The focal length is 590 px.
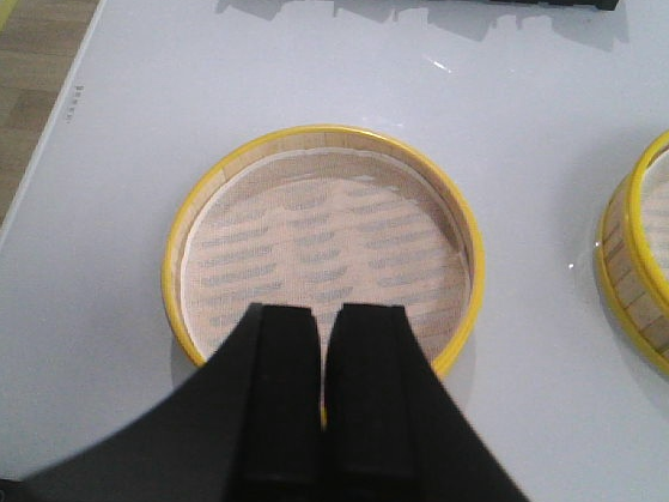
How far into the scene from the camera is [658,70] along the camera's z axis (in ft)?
1.776

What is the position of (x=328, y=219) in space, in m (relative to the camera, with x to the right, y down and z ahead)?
(-0.005, -0.025, 0.475)

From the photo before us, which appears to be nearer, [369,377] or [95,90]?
[369,377]

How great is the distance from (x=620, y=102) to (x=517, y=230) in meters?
0.167

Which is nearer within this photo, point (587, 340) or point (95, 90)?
point (587, 340)

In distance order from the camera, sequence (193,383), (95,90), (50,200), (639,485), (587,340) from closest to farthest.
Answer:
(193,383) → (639,485) → (587,340) → (50,200) → (95,90)

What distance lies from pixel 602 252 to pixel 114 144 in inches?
16.51

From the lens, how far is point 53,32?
158.7cm

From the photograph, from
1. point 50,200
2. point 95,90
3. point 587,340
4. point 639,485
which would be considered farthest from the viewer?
point 95,90

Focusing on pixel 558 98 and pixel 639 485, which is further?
pixel 558 98

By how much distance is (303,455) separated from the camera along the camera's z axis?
0.076m

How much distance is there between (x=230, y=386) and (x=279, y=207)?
40.1 cm

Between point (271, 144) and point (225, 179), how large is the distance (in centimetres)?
4.5

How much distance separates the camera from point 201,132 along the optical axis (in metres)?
0.530

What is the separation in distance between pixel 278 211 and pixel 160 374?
0.503 ft

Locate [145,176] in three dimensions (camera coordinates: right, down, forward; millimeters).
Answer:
(-166, -65, 511)

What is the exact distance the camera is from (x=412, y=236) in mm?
449

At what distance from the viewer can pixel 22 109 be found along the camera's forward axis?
4.791ft

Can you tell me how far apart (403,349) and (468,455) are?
25 millimetres

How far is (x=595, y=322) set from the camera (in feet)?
1.443

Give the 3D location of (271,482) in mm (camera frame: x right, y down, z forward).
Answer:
(-8, 28, 73)

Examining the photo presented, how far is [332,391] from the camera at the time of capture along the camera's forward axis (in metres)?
0.093

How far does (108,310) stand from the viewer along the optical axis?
0.457 meters
